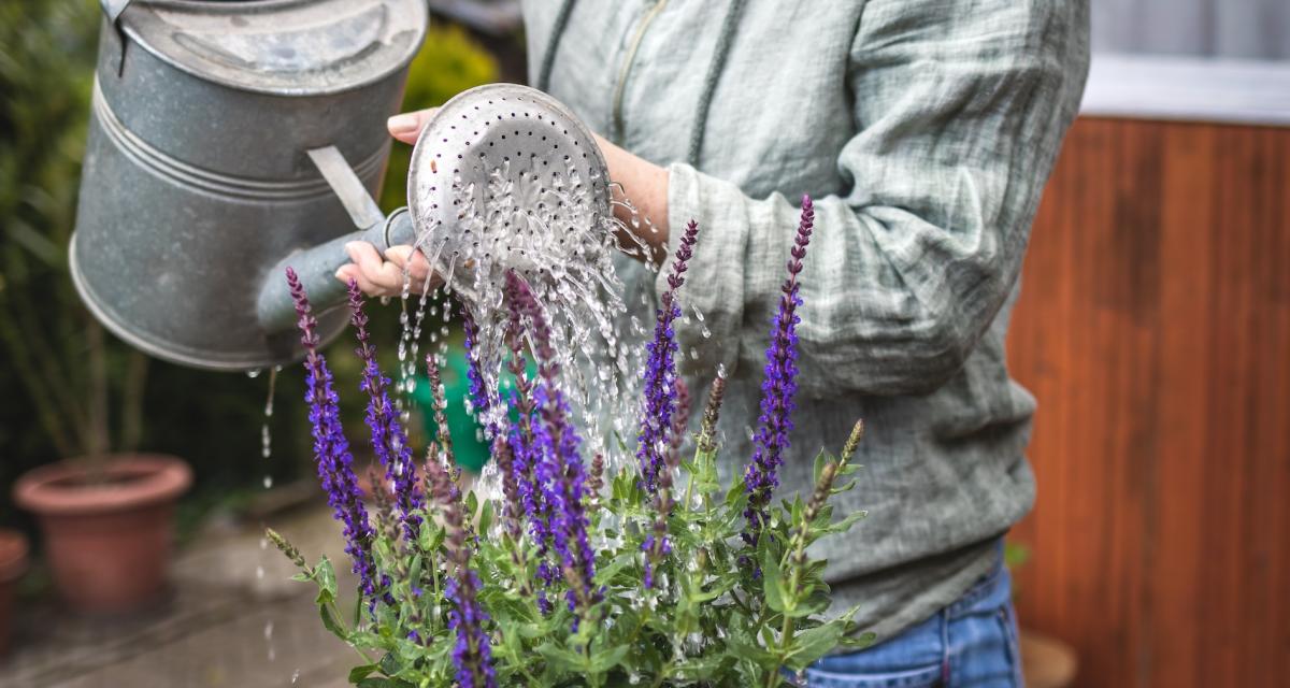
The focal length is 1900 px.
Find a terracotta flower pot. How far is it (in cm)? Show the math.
Pixel: (108, 527)
Endpoints: (104, 612), (110, 457)
Apparent size = √((110 − 104)² + (612 − 457)²) = 155 px
Actual size ≈ 25.4 cm
Depth = focal length × actual size ÷ apparent size = 1900 × 25.4 ÷ 155 = 311.4 cm
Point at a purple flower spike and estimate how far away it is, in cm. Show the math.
Pixel: (776, 387)
Endpoints: (750, 542), (807, 197)
Apparent size = √((807 − 750)² + (542 − 197)²) = 350 px
Actual size ≈ 17.7 cm
Depth = focal length × actual size ÷ apparent size = 1900 × 17.7 ÷ 350 = 96.1 cm
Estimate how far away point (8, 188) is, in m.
3.02
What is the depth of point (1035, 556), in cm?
227.4
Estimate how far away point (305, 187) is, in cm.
120.2
